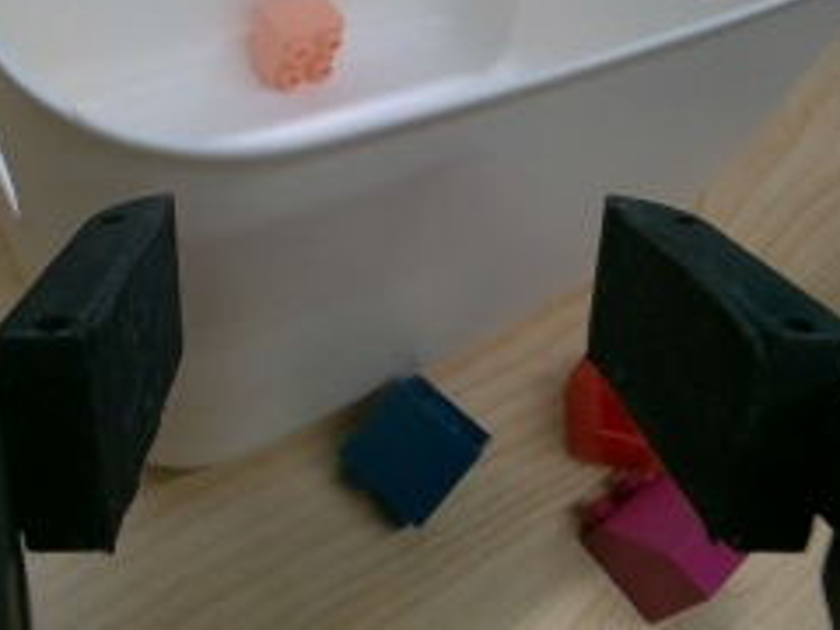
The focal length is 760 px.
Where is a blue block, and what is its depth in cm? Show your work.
Location: (411, 453)
Edges: (372, 418), (452, 486)
Size in pixels = sqrt((452 - 372)^2 + (486 - 418)^2) = 105 px
Real size: about 2.9 cm
Depth = focal length * real size / size in pixels = 760 * 2.9 / 105 = 21.0 cm
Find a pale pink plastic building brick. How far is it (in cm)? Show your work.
Location: (295, 40)
Edges: (250, 42), (341, 42)
Size in pixels = 341 - 250 = 91 px
Real size: about 3.8 cm
Depth = focal length * real size / size in pixels = 760 * 3.8 / 91 = 31.7 cm
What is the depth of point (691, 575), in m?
0.200
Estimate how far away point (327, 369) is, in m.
0.200
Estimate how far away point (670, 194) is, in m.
0.248
